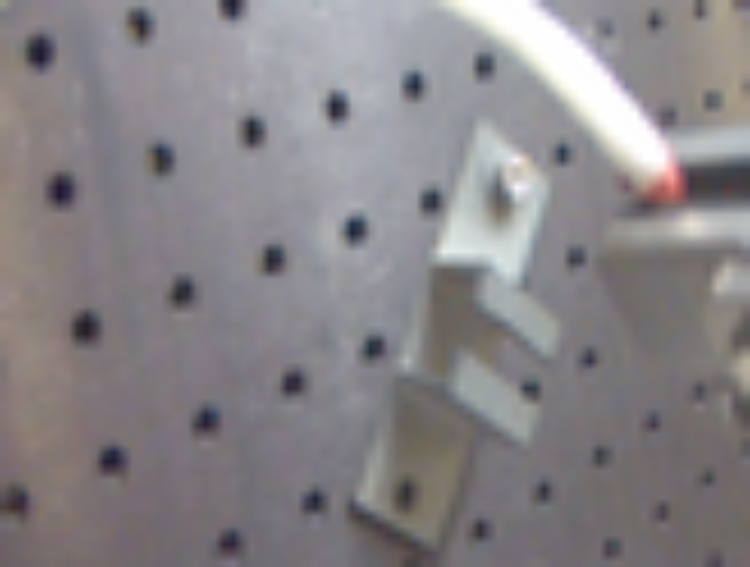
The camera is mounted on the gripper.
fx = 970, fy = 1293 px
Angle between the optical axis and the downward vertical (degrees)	31
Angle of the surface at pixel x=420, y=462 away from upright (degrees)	88
